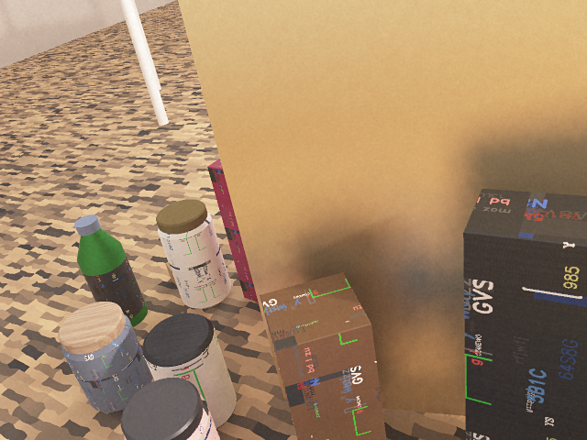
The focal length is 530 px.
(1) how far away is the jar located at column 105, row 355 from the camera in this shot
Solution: 54.9 cm.
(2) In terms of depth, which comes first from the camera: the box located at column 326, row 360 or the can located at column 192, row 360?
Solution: The box.
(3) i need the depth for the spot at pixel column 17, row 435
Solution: 58.6 cm.
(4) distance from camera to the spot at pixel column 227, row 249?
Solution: 84.6 cm.
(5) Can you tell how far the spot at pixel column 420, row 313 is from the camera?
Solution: 46.5 cm.
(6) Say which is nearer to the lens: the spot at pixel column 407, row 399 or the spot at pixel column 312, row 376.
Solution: The spot at pixel column 312, row 376.
